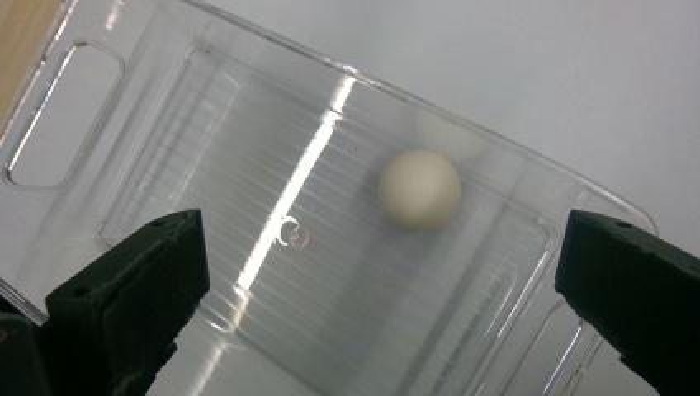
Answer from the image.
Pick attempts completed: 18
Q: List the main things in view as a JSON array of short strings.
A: ["off-white ball", "clear plastic bin", "black gripper jaws", "pale grey surface"]
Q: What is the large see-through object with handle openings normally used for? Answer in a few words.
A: Storing or carrying things
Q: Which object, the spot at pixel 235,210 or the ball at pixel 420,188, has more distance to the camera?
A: My answer is the spot at pixel 235,210.
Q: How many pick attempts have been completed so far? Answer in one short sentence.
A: 18 pick attempts have been completed.
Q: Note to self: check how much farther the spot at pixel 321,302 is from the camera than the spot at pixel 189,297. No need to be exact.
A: Approximately 0.13 m.
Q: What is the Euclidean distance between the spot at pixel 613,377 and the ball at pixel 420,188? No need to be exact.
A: Somewhere around 0.14 m.
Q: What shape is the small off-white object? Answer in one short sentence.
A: It is round, like a sphere.
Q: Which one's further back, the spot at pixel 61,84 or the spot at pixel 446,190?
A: The spot at pixel 61,84 is more distant.
